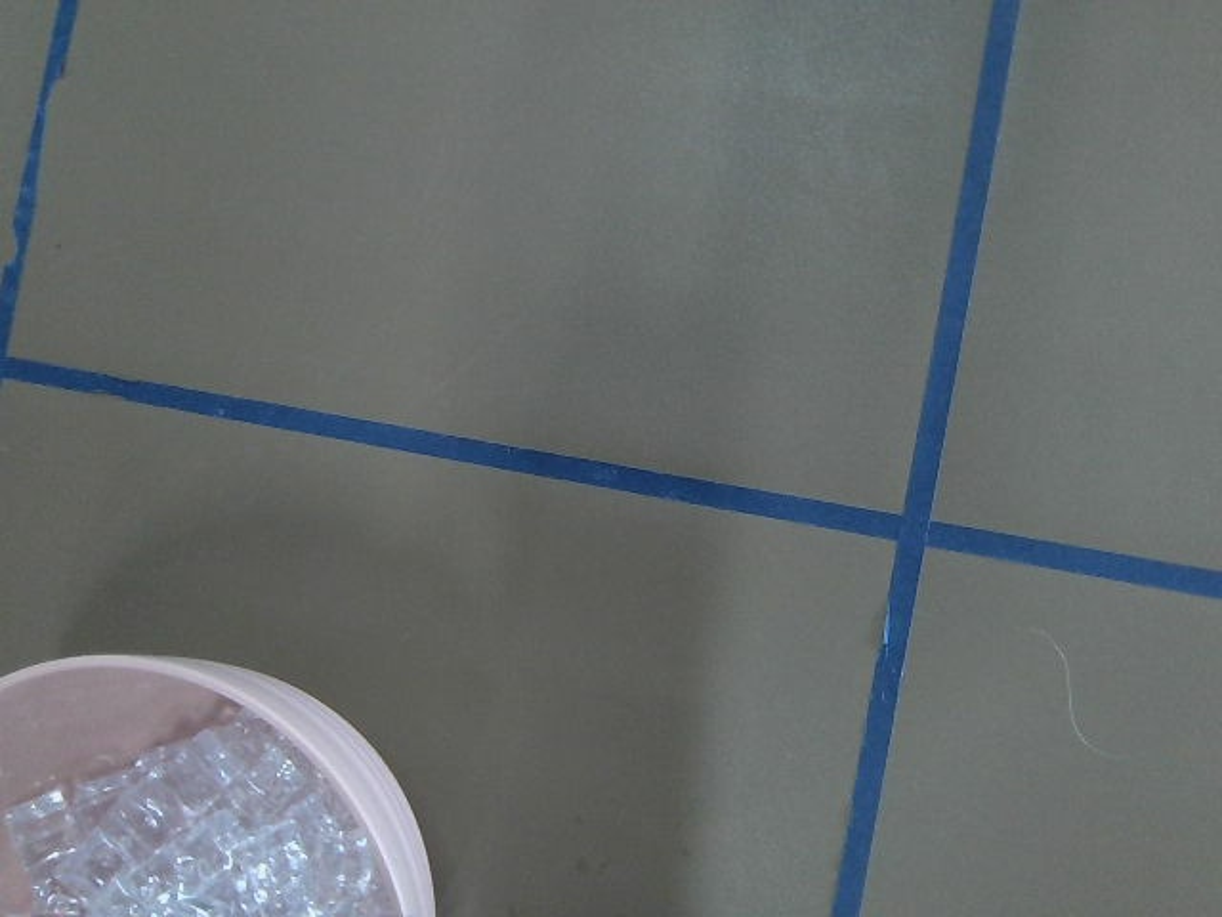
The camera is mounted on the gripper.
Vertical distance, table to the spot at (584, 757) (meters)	0.000
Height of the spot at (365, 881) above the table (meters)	0.048
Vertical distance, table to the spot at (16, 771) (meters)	0.053
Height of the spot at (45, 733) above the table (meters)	0.056
